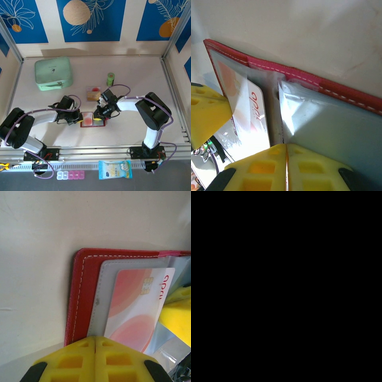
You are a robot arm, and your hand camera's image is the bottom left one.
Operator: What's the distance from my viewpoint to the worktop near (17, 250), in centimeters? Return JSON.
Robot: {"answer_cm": 5.3}
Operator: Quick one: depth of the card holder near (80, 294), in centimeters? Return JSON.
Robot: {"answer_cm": 7.3}
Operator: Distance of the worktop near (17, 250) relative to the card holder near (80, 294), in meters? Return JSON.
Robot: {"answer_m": 0.033}
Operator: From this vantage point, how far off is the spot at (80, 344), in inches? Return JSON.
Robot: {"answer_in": 3.2}
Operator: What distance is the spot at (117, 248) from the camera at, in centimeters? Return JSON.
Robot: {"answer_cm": 8.3}
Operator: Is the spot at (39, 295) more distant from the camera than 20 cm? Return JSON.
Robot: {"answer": false}
